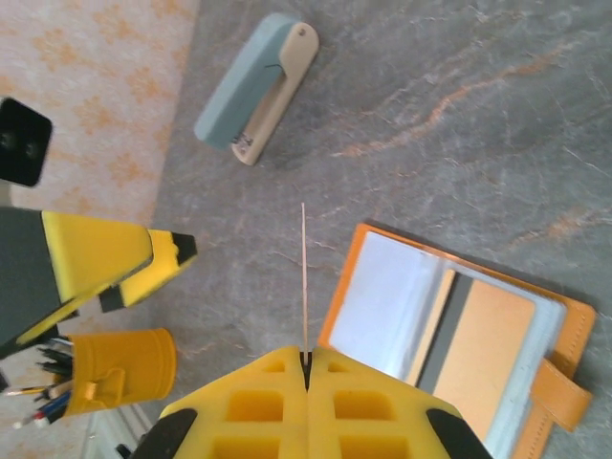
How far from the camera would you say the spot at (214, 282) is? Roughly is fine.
44 cm
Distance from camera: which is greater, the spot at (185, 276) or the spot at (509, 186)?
the spot at (185, 276)
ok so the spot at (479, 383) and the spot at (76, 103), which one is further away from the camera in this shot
the spot at (76, 103)
